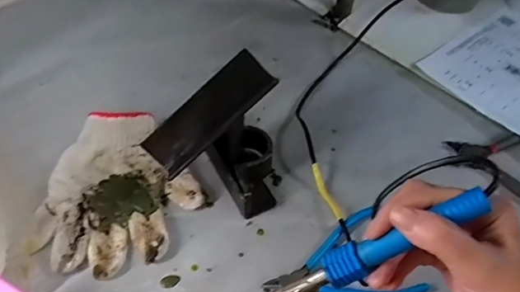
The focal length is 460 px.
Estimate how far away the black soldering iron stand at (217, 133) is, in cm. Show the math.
Edge pixels: (168, 179), (277, 79)
Physical size ≈ 14.3 cm
Size in the image = √((277 − 168)² + (179 − 79)²) = 148 px
Distance = focal length × physical size / size in the image = 460 × 14.3 / 148 = 44.4 cm
